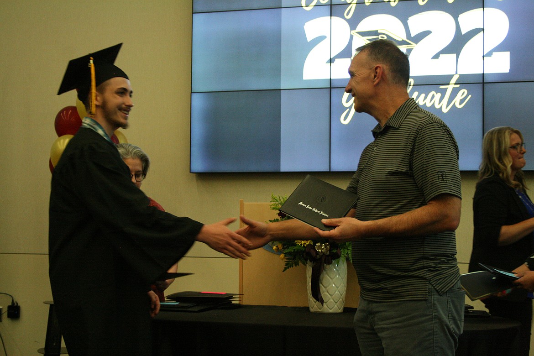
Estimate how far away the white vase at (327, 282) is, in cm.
218.8
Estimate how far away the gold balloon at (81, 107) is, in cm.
356.4
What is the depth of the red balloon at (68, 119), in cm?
372.9
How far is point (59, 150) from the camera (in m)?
3.529
